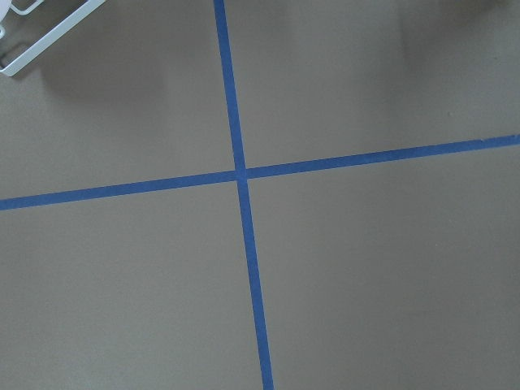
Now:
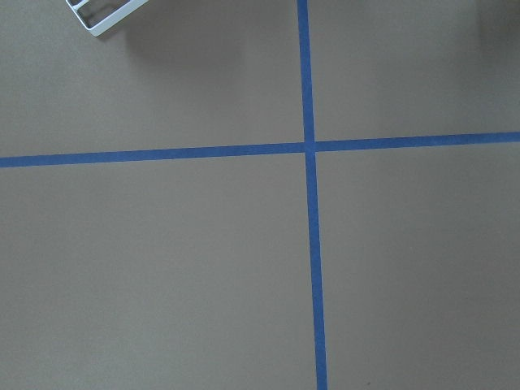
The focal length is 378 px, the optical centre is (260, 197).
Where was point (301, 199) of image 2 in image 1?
[236, 228]
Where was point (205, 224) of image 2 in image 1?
[140, 262]
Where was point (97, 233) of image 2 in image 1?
[28, 280]
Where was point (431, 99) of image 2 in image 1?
[359, 117]
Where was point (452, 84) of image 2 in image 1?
[380, 101]
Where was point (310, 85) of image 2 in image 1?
[237, 112]
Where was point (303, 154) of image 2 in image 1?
[235, 183]
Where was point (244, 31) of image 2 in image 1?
[164, 60]
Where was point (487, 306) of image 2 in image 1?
[431, 321]
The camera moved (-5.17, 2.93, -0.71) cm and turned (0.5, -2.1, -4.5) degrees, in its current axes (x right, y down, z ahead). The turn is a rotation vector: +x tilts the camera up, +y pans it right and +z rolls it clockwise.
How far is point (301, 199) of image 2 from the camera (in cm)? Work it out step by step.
Match in image 1: (236, 228)
Lens distortion: small
Without the rotation = (236, 228) rotated by (-0.5, 2.1, 4.5) degrees = (247, 230)
Disparity in x = 247 − 301 = -54 px
Pixels from centre = 247 − 260 = -13 px
Depth = (focal length × move right − pixels from centre × move ahead) / disparity = (378 × (-5.17) − (-13) × (-0.71)) / (-54) = (-1954.26 − 9.23) / (-54) = -1963.49 / (-54) = 36.4 cm
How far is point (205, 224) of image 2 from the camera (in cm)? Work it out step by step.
Match in image 1: (140, 262)
Lens distortion: small
Without the rotation = (140, 262) rotated by (-0.5, 2.1, 4.5) degrees = (150, 256)
Disparity in x = 150 − 205 = -55 px
Pixels from centre = 150 − 260 = -110 px
Depth = (focal length × move right − pixels from centre × move ahead) / disparity = (378 × (-5.17) − (-110) × (-0.71)) / (-55) = (-1954.26 − 78.1) / (-55) = -2032.36 / (-55) = 37.0 cm
